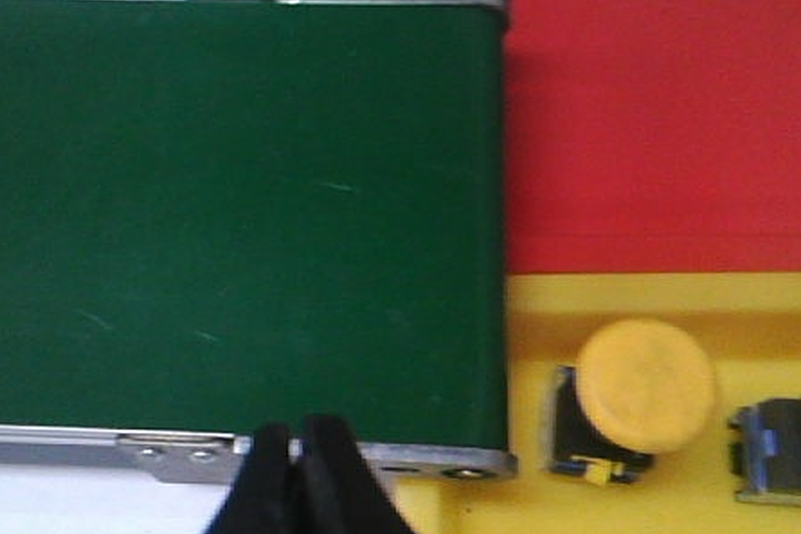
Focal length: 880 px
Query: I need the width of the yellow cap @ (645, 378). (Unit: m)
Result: Maybe 0.036 m.
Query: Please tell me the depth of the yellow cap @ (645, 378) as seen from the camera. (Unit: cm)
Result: It's roughly 24.1 cm from the lens.
